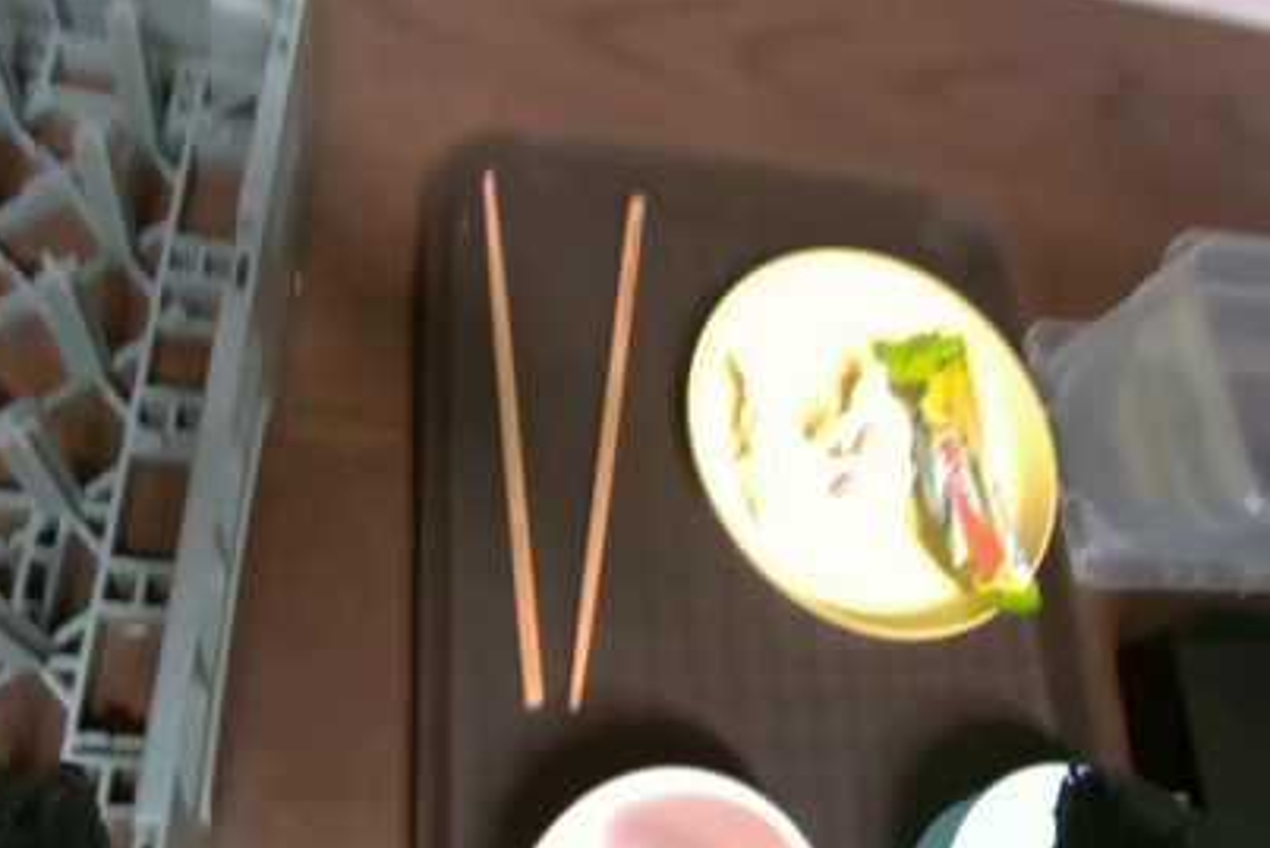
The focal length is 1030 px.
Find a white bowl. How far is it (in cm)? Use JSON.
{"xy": [672, 833], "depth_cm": 36.0}
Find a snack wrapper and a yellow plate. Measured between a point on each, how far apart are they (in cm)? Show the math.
Snack wrapper: at (924, 364), depth ≈ 47.7 cm
Yellow plate: at (833, 297), depth ≈ 49.7 cm
Difference across the image ≈ 5.1 cm
Depth difference = 49.7 − 47.7 = 2.0 cm
Straight-line distance = √(difference across the image² + depth difference²) = √(5.1² + 2.0²) = 5.5 cm
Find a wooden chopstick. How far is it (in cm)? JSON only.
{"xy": [638, 206], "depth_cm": 49.2}
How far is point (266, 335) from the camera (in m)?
0.363
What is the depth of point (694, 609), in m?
0.430
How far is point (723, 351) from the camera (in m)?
0.471
